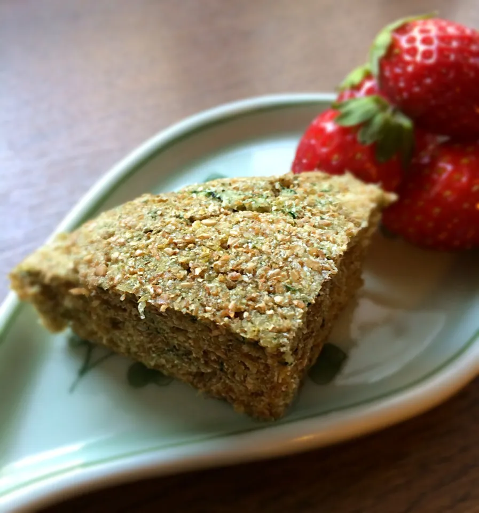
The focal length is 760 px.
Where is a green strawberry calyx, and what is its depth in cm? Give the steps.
Pixel: (379, 126)
Edge pixels: (336, 102), (412, 151)
Span in the image = √((412 − 336)² + (151 − 102)²) = 90 px
Actual span ≈ 2.3 cm
Depth = focal length × actual span ÷ span in the image = 760 × 2.3 ÷ 90 = 19.4 cm
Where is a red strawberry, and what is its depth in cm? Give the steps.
Pixel: (348, 152)
Edge pixels: (299, 141), (428, 150)
Span in the image = √((428 − 299)² + (150 − 141)²) = 129 px
Actual span ≈ 3.4 cm
Depth = focal length × actual span ÷ span in the image = 760 × 3.4 ÷ 129 = 20.0 cm
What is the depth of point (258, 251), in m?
0.167
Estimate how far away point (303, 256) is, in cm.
16.6
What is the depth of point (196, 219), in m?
0.176
